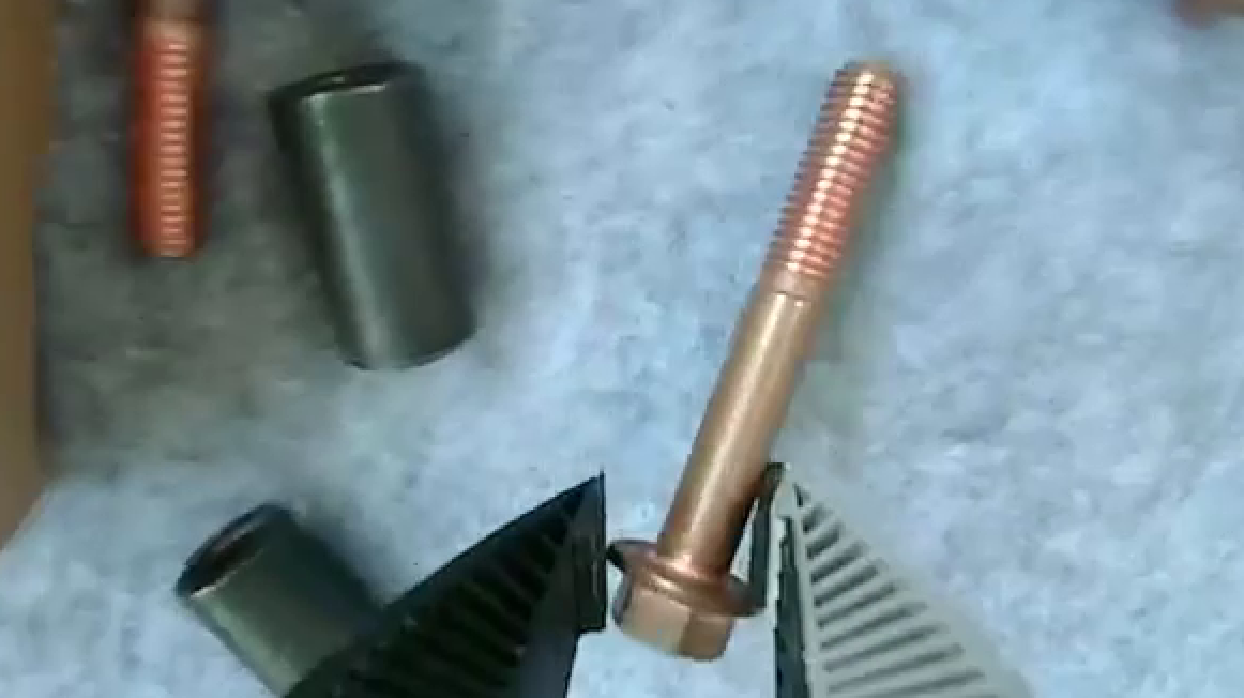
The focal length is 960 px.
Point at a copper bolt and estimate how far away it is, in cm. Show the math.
Position in the image: (784, 305)
Opposite edges: (660, 647), (833, 77)
Span in the image = √((833 - 660)² + (647 - 77)²) = 596 px
Actual span ≈ 7.3 cm
Distance from the camera = focal length · actual span / span in the image = 960 · 7.3 / 596 = 11.8 cm
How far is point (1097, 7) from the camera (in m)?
0.118
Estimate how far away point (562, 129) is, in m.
0.120
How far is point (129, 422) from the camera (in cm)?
13.3
